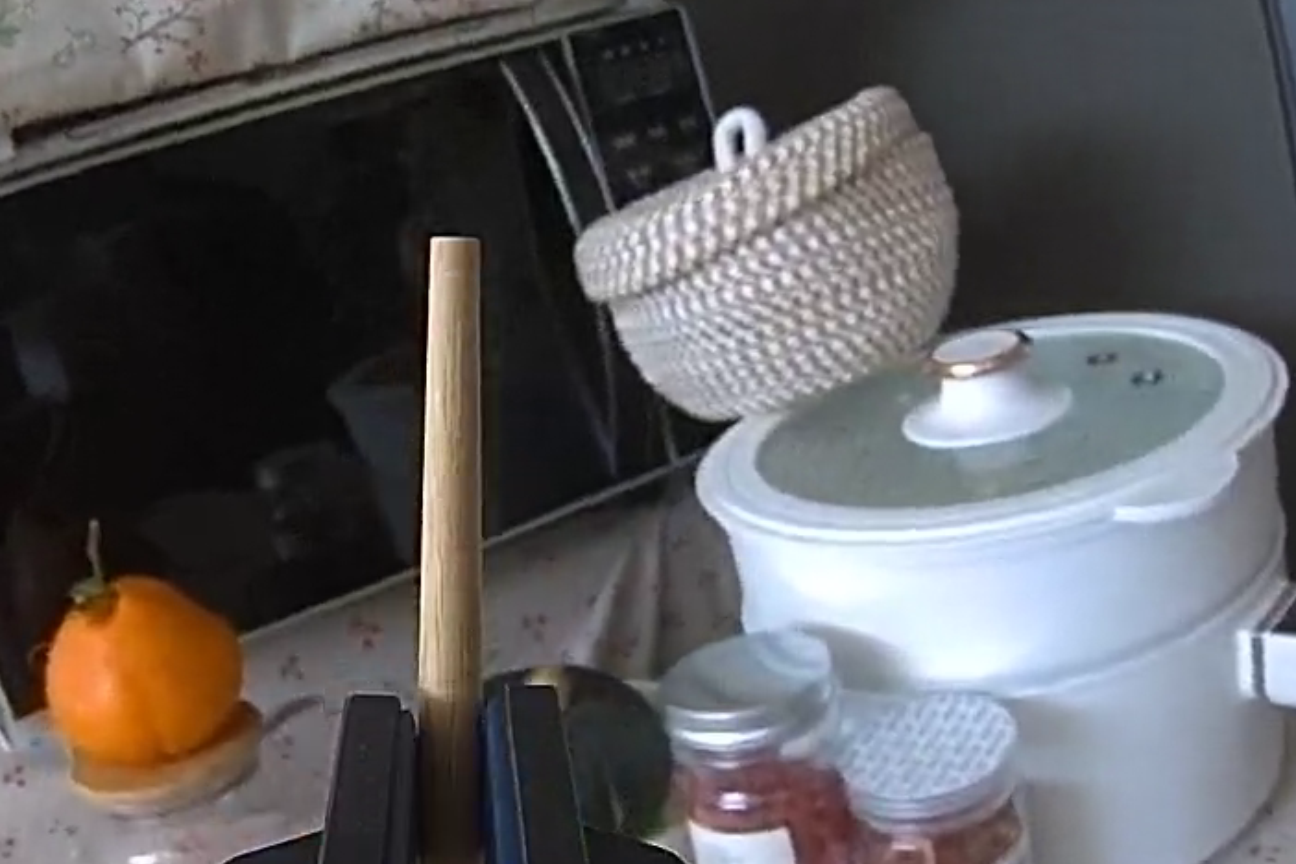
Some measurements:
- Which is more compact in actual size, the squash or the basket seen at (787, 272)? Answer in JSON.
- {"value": "squash"}
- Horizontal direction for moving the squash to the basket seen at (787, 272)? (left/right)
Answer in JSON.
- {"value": "right"}
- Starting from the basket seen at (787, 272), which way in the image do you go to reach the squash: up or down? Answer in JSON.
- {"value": "down"}
